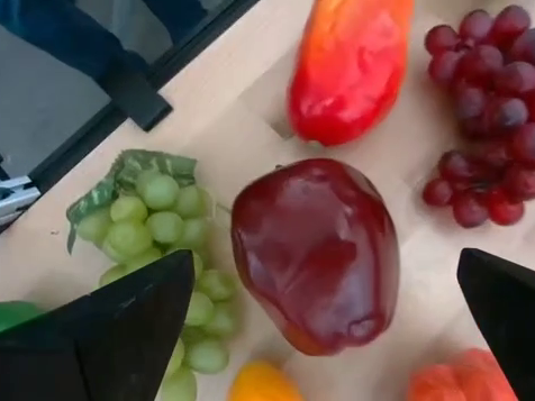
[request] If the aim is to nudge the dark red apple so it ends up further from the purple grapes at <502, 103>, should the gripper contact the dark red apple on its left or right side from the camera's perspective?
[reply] Right
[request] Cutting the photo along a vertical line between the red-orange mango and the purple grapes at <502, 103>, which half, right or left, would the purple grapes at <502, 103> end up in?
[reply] Right
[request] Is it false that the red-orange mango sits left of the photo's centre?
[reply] Yes
